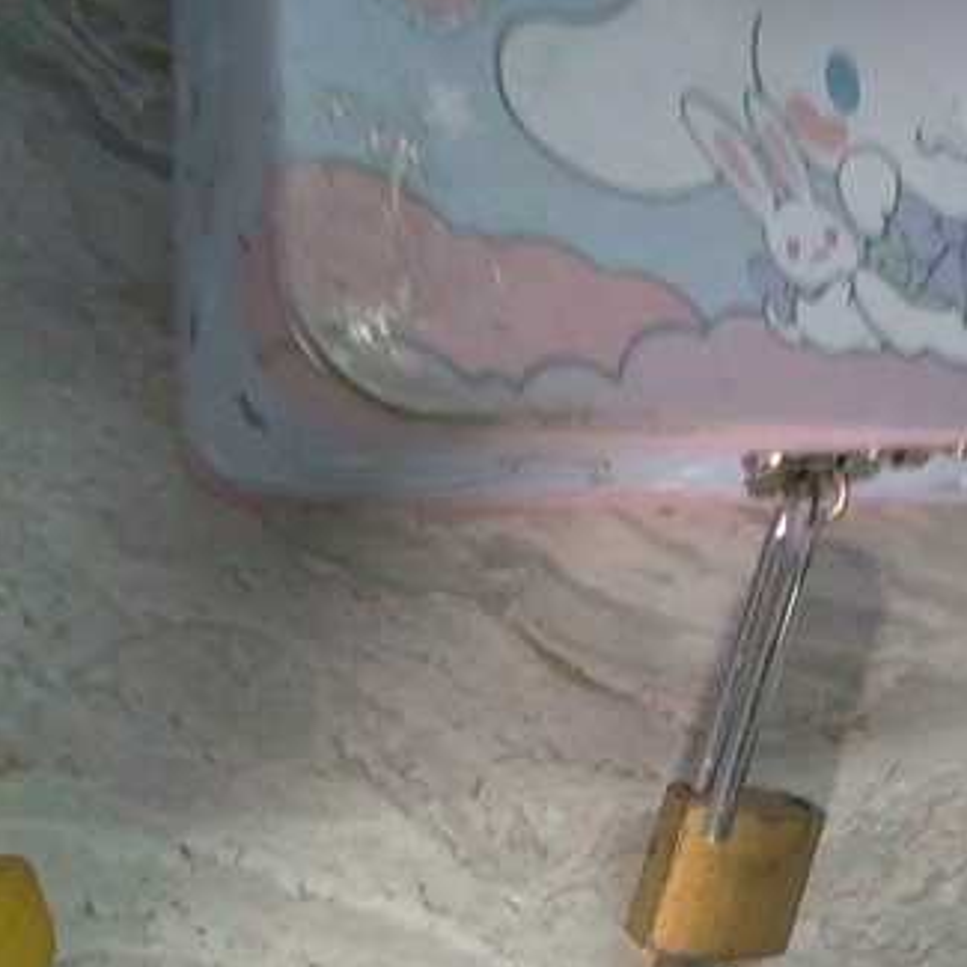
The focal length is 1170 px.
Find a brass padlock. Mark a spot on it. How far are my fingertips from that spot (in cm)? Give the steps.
Where the fingertips would meet: at (626, 914), depth ≈ 9.3 cm
Brass padlock: at (718, 903), depth ≈ 18.7 cm
Forward = object depth − fingertip depth = 18.7 − 9.3 = 9.4 cm
Right of the fingertips ≈ 1.6 cm
Down from the fingertips ≈ 3.4 cm
Total distance = √(forward² + right² + down²) = √(9.4² + 1.6² + 3.4²) = 10.1 cm
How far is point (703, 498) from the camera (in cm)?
21.4
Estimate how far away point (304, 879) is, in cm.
17.1
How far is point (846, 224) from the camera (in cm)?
14.4
